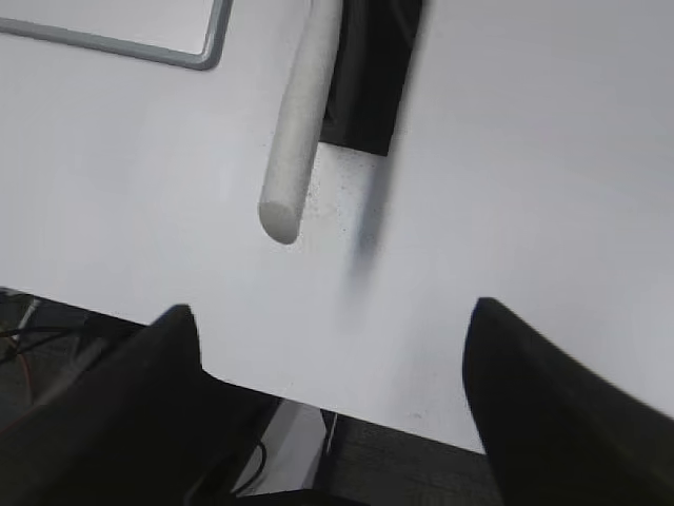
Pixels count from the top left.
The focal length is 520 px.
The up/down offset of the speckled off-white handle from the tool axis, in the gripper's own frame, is 0.030 metres up.
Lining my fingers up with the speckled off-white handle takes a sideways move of 0.011 metres to the left.
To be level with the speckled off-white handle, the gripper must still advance 0.131 metres.
